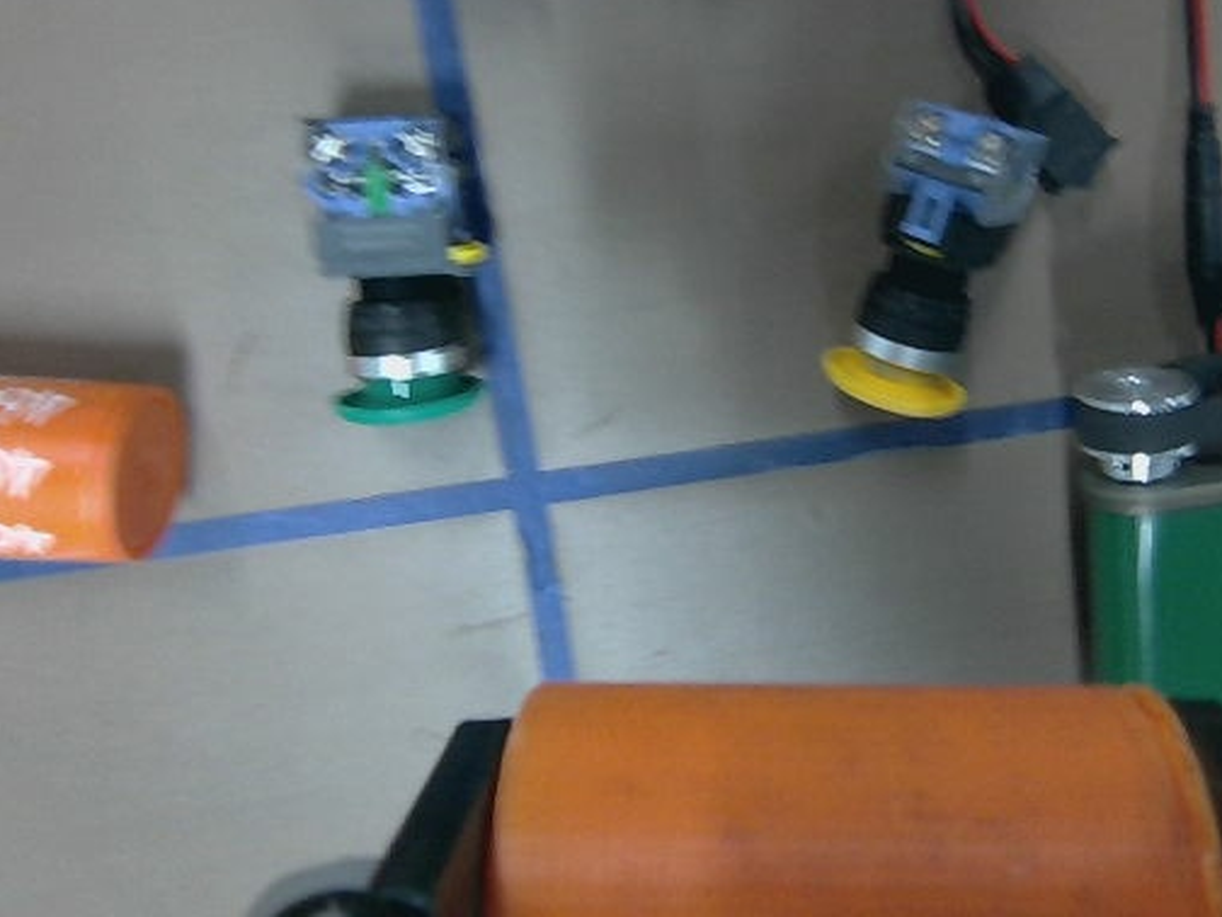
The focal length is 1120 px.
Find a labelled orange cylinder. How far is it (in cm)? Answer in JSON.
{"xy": [69, 462], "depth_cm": 27.0}
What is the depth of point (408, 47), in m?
0.29
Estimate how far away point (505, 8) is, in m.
0.29
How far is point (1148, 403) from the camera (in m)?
0.25
